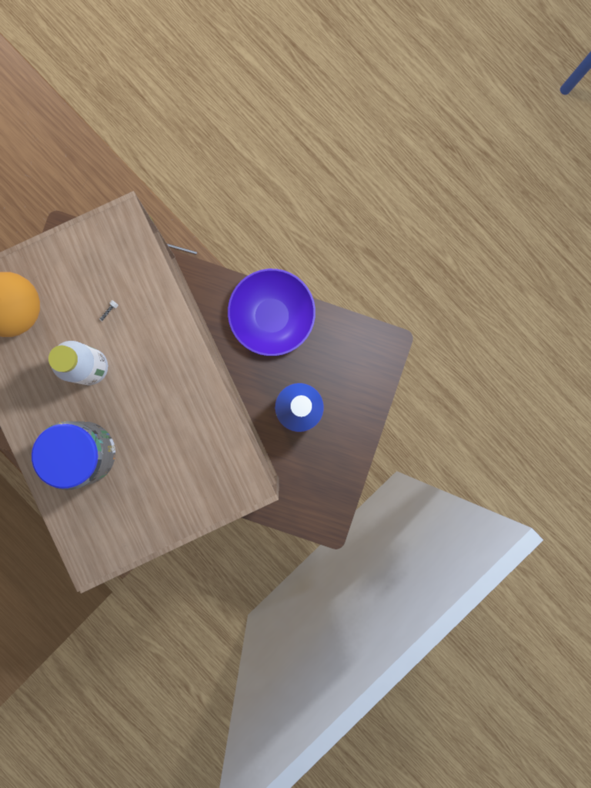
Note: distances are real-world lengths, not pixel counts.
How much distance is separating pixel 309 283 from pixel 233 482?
1.219 meters

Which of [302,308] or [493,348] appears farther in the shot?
[493,348]

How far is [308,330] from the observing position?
4.881 ft

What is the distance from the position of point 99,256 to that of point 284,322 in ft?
1.593

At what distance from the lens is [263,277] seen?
4.946ft

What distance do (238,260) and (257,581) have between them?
836 millimetres

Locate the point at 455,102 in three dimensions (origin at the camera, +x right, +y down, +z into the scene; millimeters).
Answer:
(422, -770, 2271)

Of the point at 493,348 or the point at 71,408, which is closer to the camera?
the point at 71,408

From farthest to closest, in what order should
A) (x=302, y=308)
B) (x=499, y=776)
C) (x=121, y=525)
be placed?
(x=499, y=776) > (x=302, y=308) > (x=121, y=525)

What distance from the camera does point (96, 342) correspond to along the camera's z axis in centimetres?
110.6

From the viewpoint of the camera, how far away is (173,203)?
7.376 ft

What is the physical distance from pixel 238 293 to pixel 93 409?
18.61 inches

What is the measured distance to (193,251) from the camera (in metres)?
1.535

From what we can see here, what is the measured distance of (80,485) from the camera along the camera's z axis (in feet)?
3.311

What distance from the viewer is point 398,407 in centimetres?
224.2

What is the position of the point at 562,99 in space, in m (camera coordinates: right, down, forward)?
(0.709, -0.780, 2.276)

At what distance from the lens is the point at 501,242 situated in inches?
89.01
